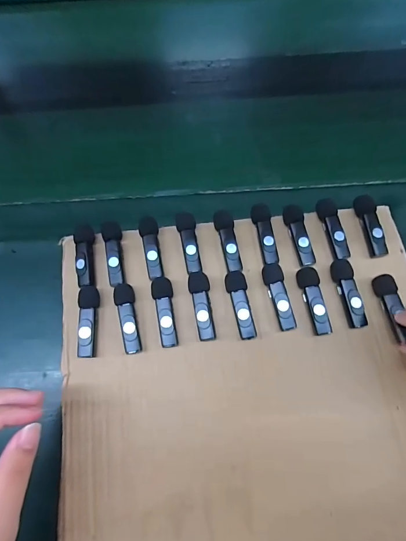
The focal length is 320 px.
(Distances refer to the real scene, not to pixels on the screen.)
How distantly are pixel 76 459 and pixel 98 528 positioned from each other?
2.16 inches

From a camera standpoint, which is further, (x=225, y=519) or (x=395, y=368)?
(x=395, y=368)

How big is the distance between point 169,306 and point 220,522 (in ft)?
0.60

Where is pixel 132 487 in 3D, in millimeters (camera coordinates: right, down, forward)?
(-59, 182, 273)

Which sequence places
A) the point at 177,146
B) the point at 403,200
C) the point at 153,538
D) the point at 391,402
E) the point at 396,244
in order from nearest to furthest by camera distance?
the point at 153,538
the point at 391,402
the point at 396,244
the point at 403,200
the point at 177,146

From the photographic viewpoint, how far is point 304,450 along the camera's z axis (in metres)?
0.29

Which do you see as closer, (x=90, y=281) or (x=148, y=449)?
(x=148, y=449)

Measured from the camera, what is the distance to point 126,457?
28.0cm

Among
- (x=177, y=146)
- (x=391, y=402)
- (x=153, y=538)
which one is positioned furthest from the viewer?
(x=177, y=146)

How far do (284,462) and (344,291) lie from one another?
0.16 metres

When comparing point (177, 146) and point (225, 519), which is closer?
point (225, 519)

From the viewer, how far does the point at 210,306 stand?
1.008ft

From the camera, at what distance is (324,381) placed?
0.990 feet

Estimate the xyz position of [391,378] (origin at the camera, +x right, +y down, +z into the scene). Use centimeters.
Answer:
(17.0, 9.8, 29.3)

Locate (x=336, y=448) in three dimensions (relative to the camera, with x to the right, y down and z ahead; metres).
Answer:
(0.117, 0.157, 0.285)

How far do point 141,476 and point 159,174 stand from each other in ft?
2.07

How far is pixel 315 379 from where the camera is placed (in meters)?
0.30

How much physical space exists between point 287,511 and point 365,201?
29.3cm

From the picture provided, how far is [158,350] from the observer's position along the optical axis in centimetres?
30.5

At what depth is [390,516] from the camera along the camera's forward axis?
0.26 metres

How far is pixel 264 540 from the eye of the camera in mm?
261

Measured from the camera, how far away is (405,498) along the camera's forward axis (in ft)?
0.88

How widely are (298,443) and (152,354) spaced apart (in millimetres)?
154
